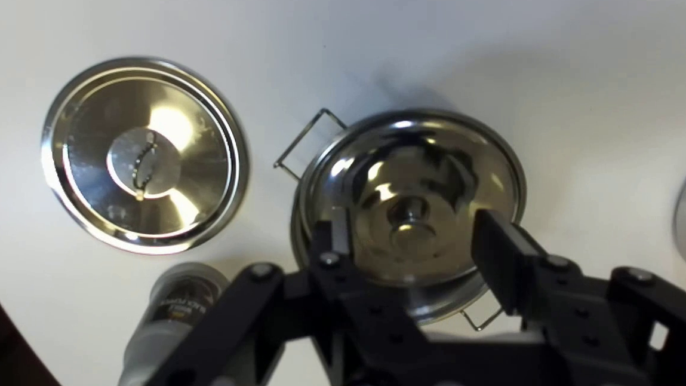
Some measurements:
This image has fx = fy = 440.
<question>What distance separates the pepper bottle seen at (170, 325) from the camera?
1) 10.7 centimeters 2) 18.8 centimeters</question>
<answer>2)</answer>
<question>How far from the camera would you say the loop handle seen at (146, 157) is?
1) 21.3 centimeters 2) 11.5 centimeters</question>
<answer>1)</answer>
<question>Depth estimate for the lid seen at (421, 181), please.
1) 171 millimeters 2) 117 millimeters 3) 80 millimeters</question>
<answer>1)</answer>
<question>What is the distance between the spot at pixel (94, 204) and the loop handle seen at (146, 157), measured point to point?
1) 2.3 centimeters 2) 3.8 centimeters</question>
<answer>2)</answer>
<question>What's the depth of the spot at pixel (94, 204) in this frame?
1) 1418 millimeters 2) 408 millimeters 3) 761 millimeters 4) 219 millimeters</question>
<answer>4)</answer>
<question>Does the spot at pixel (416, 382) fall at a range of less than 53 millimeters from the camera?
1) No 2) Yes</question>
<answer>1)</answer>
